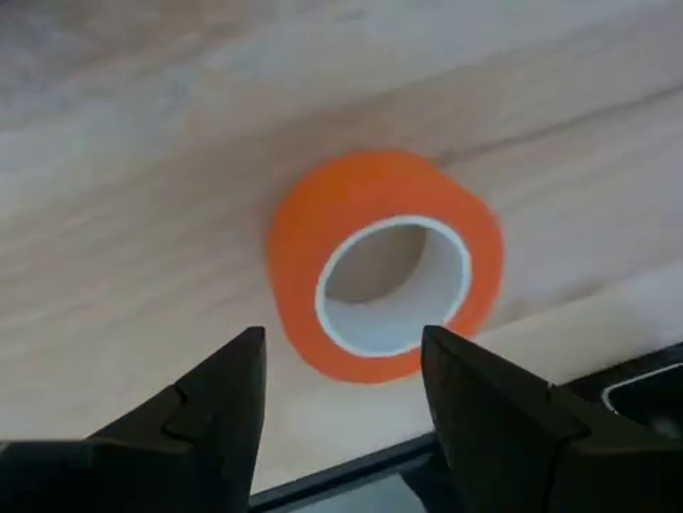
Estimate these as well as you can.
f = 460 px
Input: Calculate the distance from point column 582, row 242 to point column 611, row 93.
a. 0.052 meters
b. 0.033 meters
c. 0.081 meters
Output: a. 0.052 meters
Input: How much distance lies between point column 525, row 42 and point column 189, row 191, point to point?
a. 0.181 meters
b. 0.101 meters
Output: b. 0.101 meters
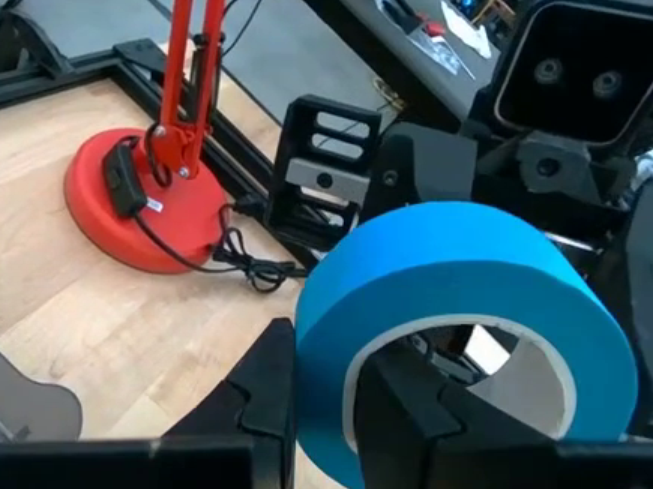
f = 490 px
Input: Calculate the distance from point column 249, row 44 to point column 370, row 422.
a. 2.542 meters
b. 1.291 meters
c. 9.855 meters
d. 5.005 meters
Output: a. 2.542 meters
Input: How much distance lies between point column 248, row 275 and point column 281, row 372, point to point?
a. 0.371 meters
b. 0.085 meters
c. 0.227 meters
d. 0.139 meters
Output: a. 0.371 meters
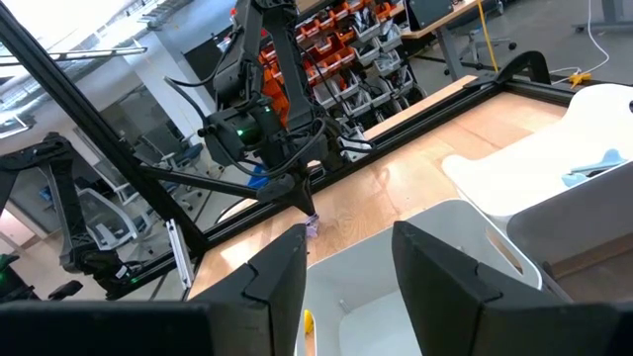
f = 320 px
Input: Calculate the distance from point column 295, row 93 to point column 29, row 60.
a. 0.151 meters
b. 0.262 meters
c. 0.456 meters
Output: c. 0.456 meters
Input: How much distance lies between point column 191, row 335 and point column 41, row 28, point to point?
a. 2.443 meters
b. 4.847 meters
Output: b. 4.847 meters
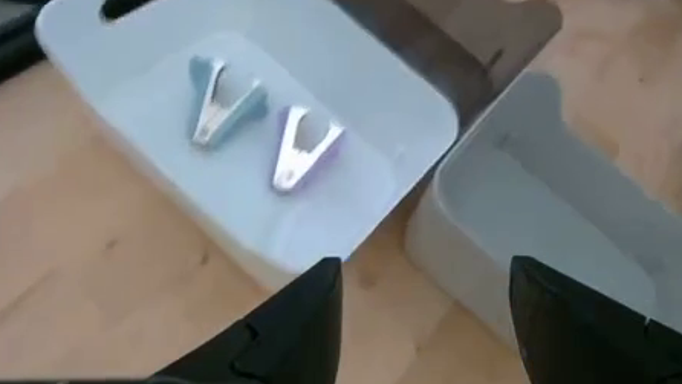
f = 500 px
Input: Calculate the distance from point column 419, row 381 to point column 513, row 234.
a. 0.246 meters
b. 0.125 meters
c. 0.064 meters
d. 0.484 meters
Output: b. 0.125 meters
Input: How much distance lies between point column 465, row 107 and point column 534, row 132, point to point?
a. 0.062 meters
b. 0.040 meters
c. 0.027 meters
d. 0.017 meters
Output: a. 0.062 meters
